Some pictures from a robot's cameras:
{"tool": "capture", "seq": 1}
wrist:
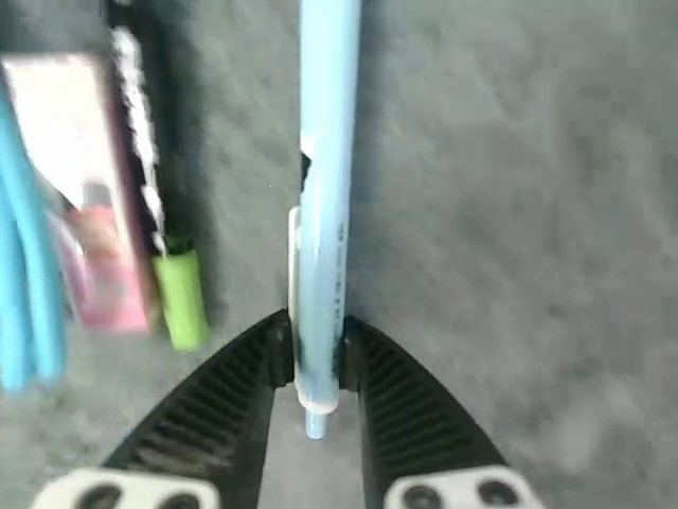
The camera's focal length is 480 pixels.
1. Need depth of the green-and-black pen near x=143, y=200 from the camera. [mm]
100 millimeters
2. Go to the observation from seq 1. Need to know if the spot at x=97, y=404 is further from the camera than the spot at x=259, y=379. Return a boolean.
true
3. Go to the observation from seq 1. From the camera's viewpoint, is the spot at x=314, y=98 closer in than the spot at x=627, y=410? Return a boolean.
true
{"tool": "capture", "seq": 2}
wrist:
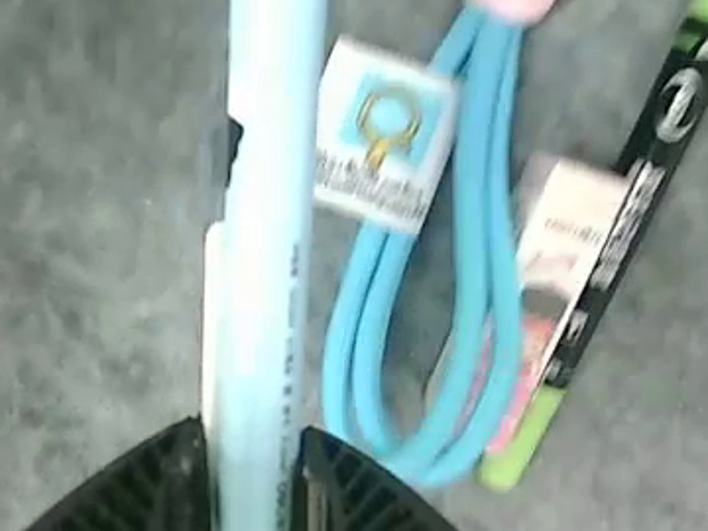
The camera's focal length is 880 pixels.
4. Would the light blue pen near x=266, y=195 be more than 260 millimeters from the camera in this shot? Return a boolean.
false
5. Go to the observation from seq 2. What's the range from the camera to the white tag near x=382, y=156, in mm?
175 millimeters
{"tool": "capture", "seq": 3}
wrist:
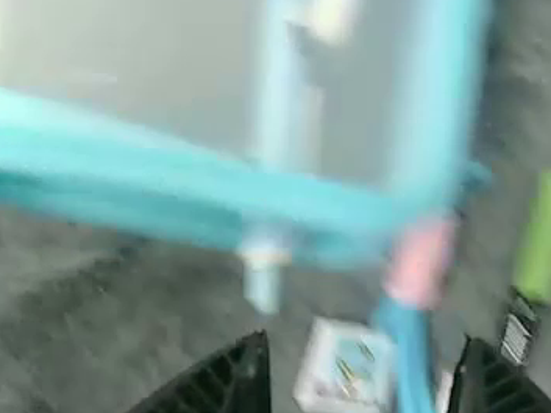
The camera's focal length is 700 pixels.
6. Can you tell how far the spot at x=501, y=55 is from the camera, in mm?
223 millimeters
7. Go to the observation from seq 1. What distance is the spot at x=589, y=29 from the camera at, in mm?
98 millimeters
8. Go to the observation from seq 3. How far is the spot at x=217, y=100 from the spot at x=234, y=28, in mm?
23 millimeters
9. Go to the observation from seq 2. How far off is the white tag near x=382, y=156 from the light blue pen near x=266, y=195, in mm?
70 millimeters
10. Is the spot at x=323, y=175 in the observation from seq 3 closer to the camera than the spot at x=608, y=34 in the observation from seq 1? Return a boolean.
false
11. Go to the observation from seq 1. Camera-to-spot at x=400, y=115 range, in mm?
104 millimeters
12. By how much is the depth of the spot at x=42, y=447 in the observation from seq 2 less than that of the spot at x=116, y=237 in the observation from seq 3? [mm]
45 millimeters
